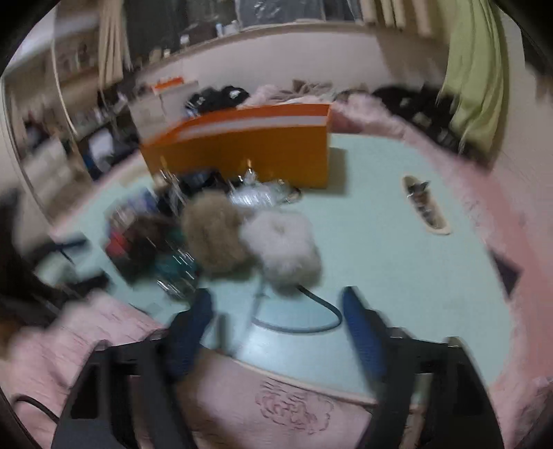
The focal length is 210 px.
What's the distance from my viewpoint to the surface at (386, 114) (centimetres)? 72.1 cm
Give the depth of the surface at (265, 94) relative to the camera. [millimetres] 1030 mm
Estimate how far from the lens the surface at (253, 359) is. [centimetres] 9.9 cm
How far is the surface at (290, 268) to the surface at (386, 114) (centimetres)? 93.1 cm
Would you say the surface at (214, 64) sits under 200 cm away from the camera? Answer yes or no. yes
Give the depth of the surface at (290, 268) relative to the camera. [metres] 0.119 m
